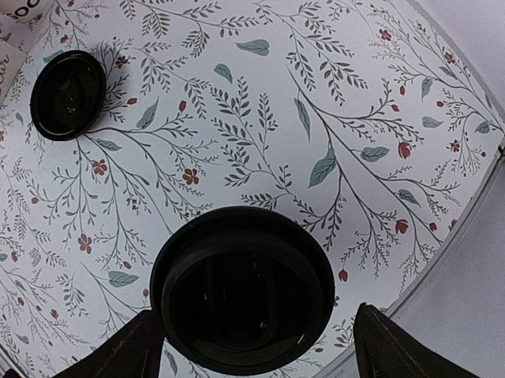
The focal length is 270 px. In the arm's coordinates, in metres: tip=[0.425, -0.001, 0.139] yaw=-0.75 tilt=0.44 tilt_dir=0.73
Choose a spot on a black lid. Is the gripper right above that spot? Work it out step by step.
Black lid: pixel (67, 100)
Going straight down, the gripper lands at: (255, 309)
Gap right in the picture ~ -0.179 m
Gap up in the picture ~ 0.144 m
Picture right, in the arm's axes = (cos(yaw), sin(yaw)) = (cos(-0.75), sin(-0.75)) = (0.732, -0.682)
Picture up, in the arm's axes = (-sin(yaw), cos(yaw)) = (0.682, 0.732)
Move = gap right * picture right + gap up * picture up = -0.179 * (0.732, -0.682) + 0.144 * (0.682, 0.732) = (-0.033, 0.227) m
Target = tip + move = (0.425, -0.001) + (-0.033, 0.227) = (0.392, 0.226) m
Length of the move = sqrt((-0.033)**2 + 0.227**2) = 0.229 m
Lined up (within 0.02 m)? 0.229 >= 0.02, so no
